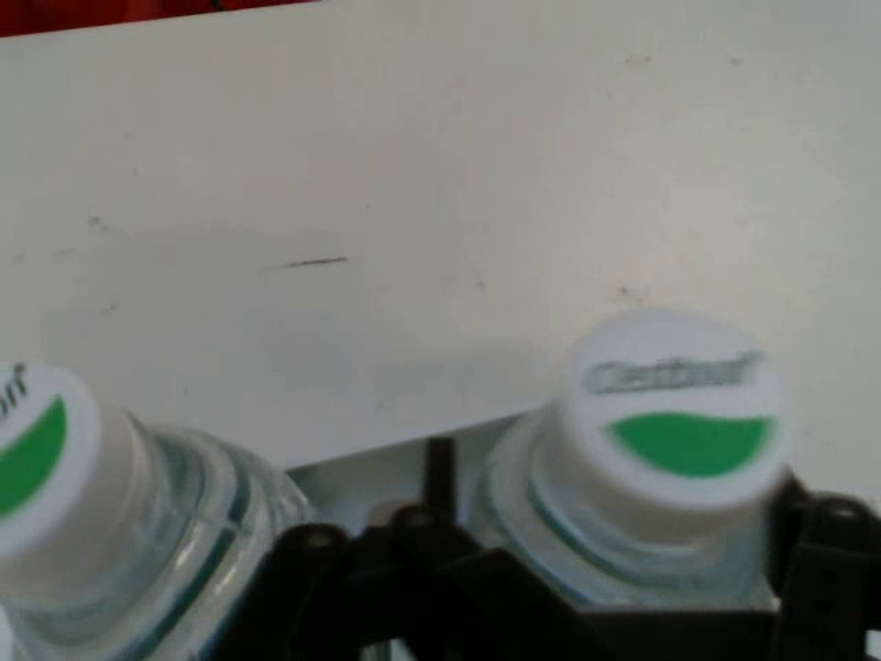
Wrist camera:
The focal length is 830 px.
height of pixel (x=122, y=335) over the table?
0.0 centimeters
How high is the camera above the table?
30.0 centimeters
